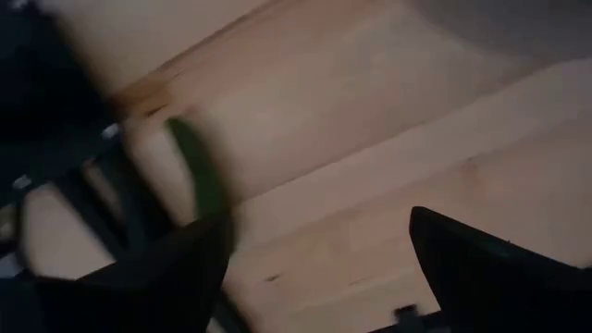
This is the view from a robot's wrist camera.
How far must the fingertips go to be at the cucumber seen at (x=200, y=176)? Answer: ~190 millimeters
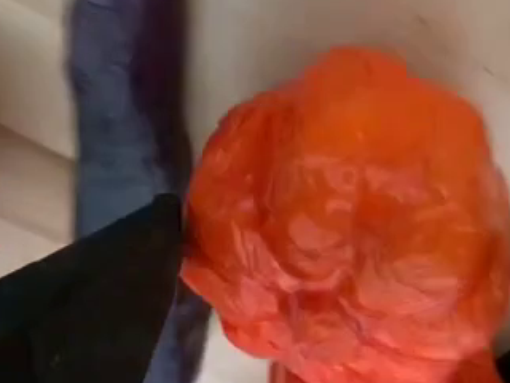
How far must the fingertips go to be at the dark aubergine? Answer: ~62 millimeters
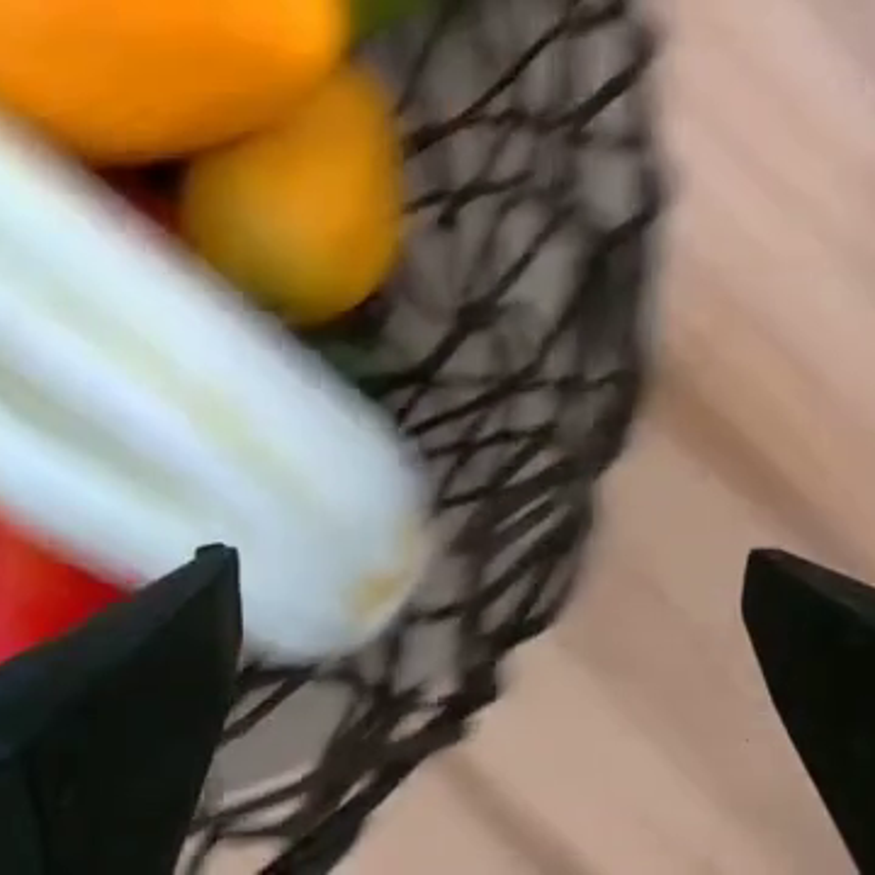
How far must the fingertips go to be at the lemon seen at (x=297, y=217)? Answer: ~105 millimeters
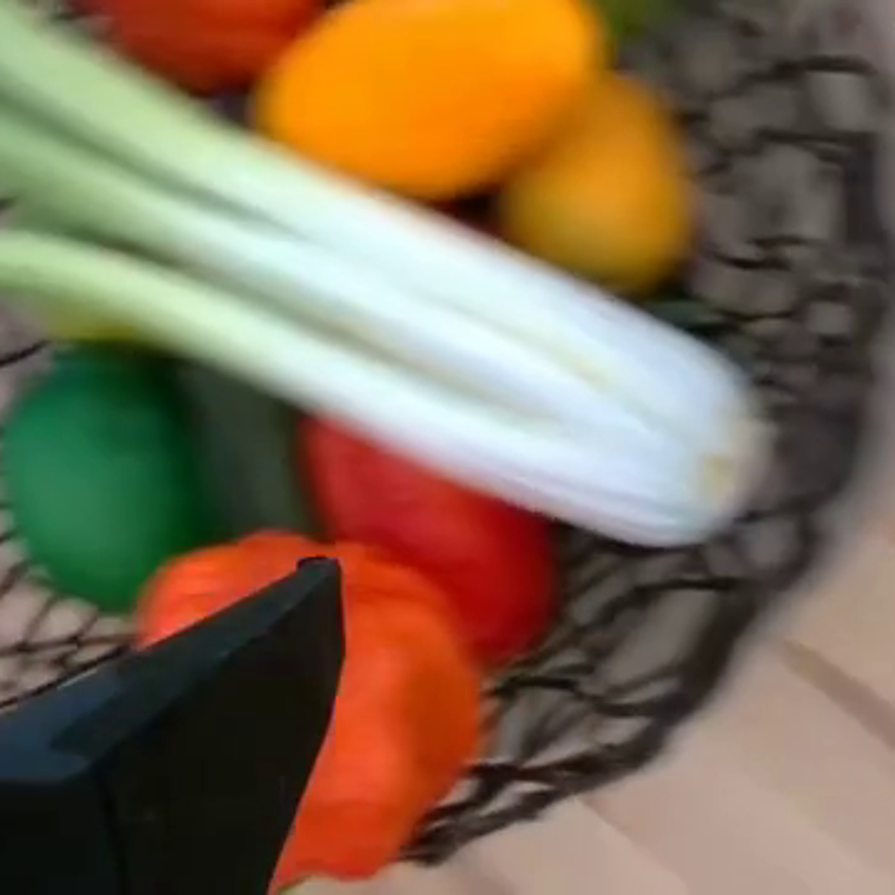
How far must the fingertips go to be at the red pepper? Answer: ~114 millimeters
